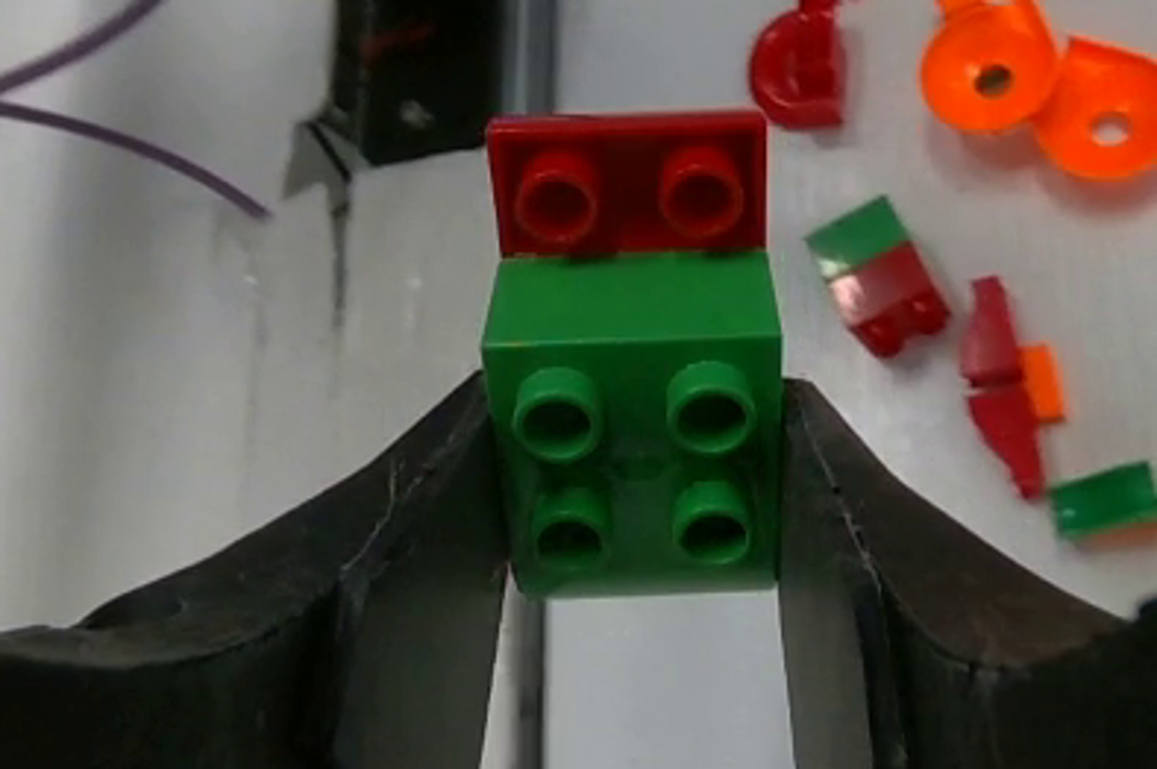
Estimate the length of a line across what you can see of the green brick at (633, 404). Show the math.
True span ≈ 3.9 cm
Endpoints: (627, 257), (641, 592)
Span in pixels = sqrt((641 - 627)^2 + (592 - 257)^2) = 335 px
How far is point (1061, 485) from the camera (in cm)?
34.6
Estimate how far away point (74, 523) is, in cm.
53.3
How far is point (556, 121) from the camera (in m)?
0.131
